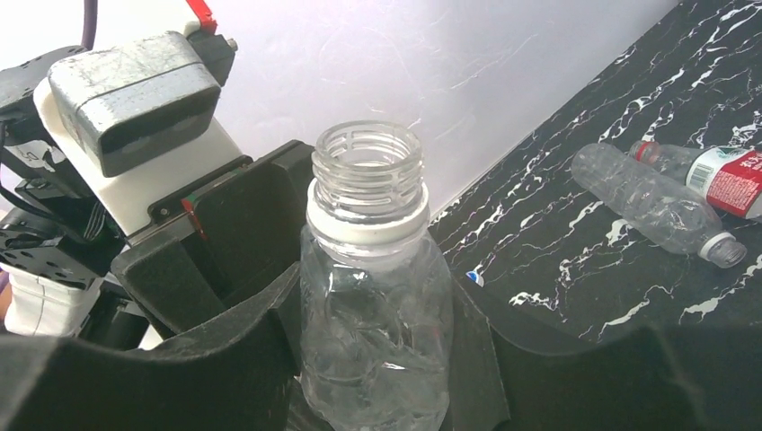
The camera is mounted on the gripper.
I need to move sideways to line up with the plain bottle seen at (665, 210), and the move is 0.297 m to the right.
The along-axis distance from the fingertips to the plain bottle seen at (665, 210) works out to 0.177 m.
